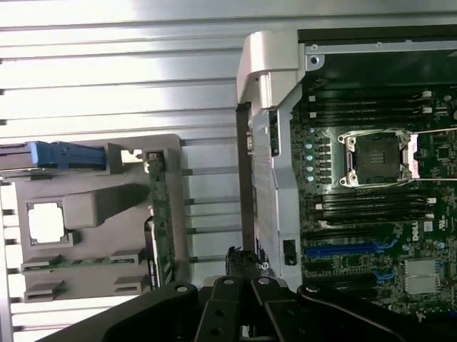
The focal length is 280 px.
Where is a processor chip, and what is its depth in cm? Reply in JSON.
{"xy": [46, 221], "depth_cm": 35.4}
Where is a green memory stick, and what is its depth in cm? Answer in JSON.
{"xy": [79, 263], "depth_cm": 35.7}
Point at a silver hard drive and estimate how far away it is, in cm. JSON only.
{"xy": [68, 154], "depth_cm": 25.2}
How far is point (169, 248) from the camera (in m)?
0.338
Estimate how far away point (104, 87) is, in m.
0.373
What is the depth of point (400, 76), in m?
0.315
